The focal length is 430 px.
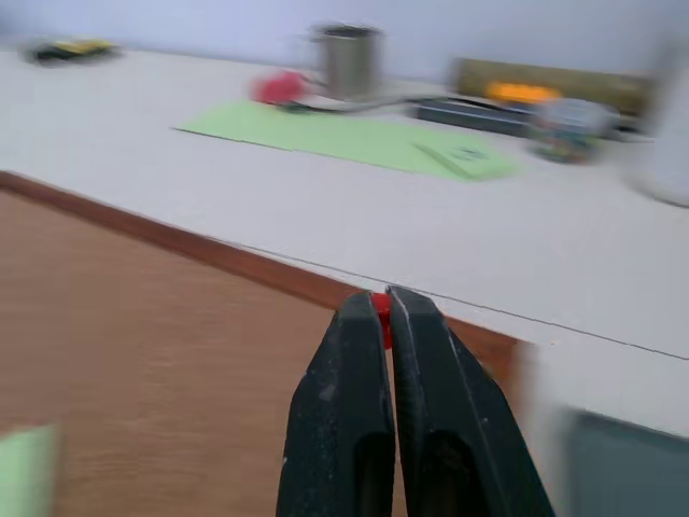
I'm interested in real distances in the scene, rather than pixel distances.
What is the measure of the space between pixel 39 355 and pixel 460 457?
20.1cm

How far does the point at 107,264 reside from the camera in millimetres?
239

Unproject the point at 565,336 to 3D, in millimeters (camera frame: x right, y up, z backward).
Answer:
(114, -39, -213)

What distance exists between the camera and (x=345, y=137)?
16.38 inches

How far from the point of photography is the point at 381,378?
65 mm

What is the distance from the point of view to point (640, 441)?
16.5 cm

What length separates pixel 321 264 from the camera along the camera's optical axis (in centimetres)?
25.6

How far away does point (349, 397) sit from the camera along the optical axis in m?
0.062

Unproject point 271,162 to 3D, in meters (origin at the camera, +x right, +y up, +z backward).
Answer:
(-0.059, 0.084, -0.369)

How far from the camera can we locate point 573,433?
0.167m

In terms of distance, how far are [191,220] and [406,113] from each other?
0.286m

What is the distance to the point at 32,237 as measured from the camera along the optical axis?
262 millimetres

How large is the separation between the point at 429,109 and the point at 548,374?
0.335 metres

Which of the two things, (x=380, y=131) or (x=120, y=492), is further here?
(x=380, y=131)

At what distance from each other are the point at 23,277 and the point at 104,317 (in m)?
0.066

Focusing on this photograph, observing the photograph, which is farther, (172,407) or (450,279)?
(450,279)

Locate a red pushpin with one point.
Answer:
(380, 312)
